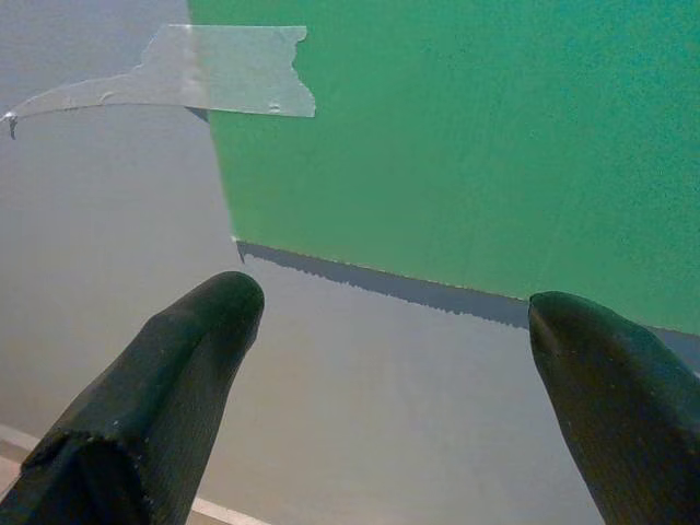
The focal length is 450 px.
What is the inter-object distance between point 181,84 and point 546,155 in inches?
8.32

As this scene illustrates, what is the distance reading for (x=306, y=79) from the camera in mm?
236

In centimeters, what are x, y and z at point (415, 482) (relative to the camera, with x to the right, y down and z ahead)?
(6.4, 23.3, 46.5)

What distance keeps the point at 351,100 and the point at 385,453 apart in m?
0.35

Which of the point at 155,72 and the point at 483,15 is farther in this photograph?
the point at 155,72

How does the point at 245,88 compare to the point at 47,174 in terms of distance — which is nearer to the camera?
the point at 245,88

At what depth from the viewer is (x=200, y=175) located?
11.96 inches

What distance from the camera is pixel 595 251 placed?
241 millimetres

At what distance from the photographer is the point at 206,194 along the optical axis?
0.31 meters

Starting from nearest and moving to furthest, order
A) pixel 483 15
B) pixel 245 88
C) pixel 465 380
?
pixel 483 15 < pixel 245 88 < pixel 465 380

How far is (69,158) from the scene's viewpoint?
0.34 m

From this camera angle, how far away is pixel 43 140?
1.103 ft

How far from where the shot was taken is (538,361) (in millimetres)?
97

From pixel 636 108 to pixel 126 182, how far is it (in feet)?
1.07

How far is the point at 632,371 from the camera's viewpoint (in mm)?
68

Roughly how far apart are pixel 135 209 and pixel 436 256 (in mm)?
237

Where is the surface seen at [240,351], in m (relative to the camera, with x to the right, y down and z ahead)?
(-0.024, 0.019, 0.094)

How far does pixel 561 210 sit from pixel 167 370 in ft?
0.73

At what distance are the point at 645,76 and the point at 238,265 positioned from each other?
0.28m

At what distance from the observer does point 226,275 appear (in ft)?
0.33

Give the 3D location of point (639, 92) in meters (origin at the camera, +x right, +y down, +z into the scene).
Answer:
(0.124, -0.073, 0.192)

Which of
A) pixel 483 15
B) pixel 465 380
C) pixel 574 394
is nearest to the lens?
pixel 574 394
